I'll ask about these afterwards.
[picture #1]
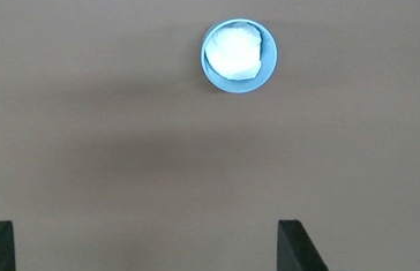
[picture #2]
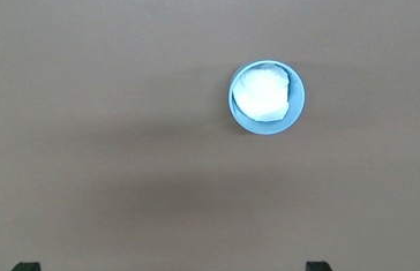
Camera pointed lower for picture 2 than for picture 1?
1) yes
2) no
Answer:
2
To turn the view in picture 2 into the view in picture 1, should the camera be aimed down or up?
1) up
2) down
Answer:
2
